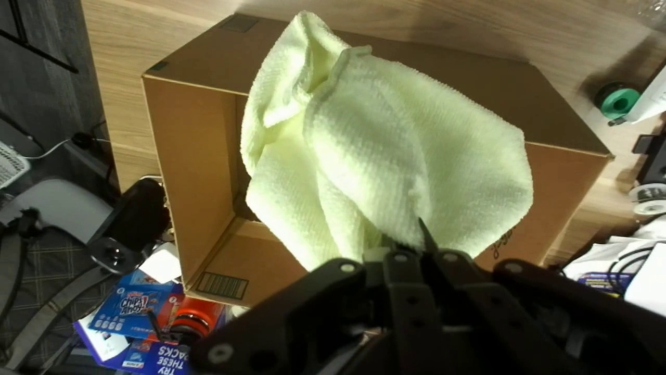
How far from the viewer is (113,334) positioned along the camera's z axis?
0.761 metres

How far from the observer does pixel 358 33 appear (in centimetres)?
58.2

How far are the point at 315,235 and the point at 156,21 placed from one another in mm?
601

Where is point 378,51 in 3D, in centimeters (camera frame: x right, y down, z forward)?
(6.2, -19.4, 53.5)

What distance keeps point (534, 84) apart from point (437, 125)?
1.330ft

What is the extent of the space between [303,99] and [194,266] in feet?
1.504

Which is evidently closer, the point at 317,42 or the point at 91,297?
the point at 317,42

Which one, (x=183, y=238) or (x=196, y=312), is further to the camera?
(x=196, y=312)

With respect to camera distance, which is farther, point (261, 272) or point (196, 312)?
point (196, 312)

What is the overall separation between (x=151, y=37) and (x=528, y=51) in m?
0.595

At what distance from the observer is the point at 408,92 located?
177 millimetres

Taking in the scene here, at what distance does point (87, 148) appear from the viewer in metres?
1.675

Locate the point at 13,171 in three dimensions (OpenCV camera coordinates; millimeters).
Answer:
(-1483, -86, 1767)

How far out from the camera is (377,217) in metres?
0.149

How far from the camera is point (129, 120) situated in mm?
732

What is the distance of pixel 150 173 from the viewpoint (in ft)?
2.645

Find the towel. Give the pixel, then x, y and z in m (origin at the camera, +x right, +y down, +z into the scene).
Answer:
(374, 146), at (0.017, -0.018, 0.158)

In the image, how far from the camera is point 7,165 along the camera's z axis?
5.761ft
